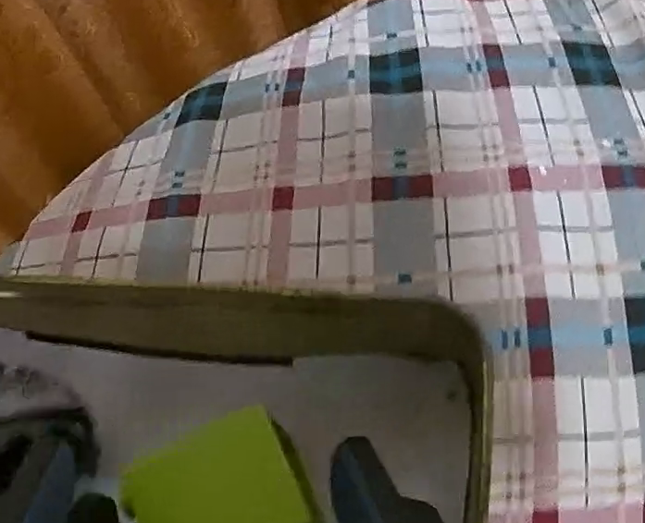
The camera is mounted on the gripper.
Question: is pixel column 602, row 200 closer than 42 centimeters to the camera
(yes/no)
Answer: yes

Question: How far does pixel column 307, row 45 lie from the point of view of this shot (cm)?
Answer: roughly 23.6 centimeters

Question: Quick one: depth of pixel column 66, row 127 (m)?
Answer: roughly 0.597 meters

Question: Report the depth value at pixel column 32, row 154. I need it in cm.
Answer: roughly 57.5 centimeters

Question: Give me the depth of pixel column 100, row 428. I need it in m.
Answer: roughly 0.156 meters

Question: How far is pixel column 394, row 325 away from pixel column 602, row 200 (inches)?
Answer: roughly 3.8 inches

